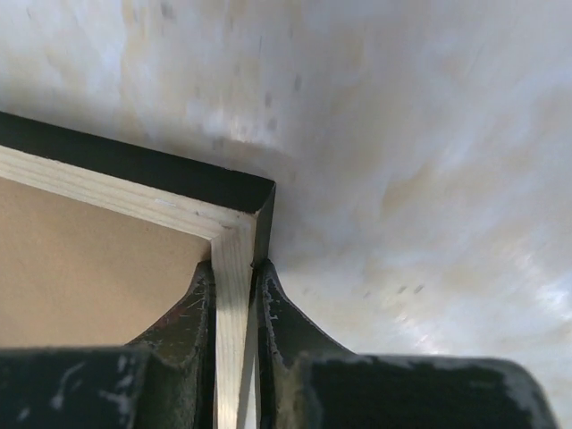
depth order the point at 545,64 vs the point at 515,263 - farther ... the point at 515,263
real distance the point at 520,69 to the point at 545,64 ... 5 mm
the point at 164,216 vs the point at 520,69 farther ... the point at 164,216
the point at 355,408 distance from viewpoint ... 30 mm
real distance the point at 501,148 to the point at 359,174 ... 37 mm
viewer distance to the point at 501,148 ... 103 mm
